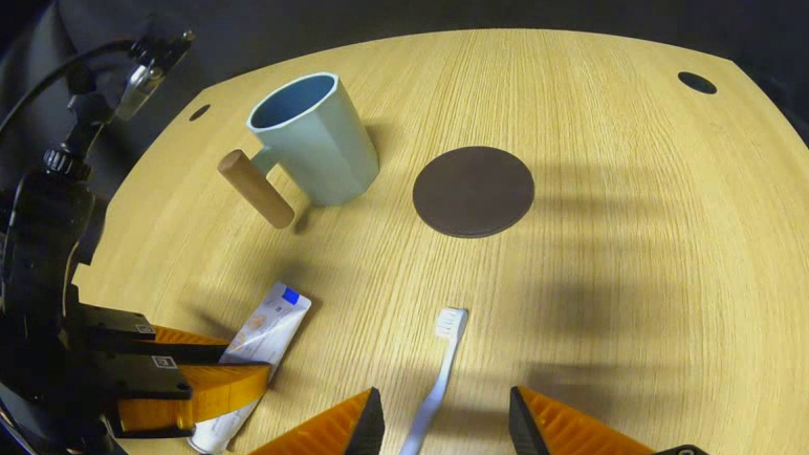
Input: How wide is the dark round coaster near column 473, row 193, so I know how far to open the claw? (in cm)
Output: 8.6 cm
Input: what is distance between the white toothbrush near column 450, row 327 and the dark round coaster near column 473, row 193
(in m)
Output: 0.107 m
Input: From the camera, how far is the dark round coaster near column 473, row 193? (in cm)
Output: 23.1 cm
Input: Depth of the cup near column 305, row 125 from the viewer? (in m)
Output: 0.185 m
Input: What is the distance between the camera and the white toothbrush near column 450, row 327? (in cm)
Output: 18.8 cm
